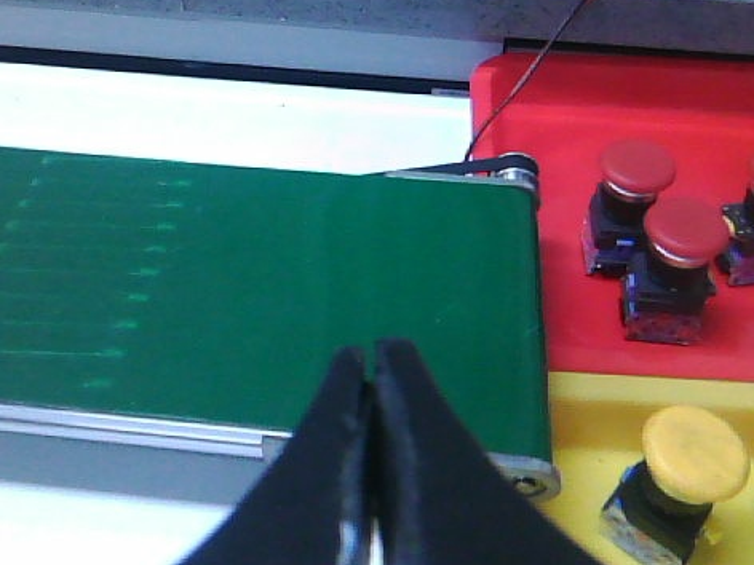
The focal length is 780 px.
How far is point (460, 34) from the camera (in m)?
0.527
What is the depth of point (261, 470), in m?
0.360
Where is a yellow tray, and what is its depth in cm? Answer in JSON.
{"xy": [599, 409], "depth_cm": 35.9}
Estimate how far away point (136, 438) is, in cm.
31.3
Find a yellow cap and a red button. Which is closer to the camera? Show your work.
Yellow cap: at (695, 455), depth ≈ 28.5 cm
Red button: at (638, 168), depth ≈ 39.8 cm
Depths: 28.5 < 39.8
Answer: yellow cap
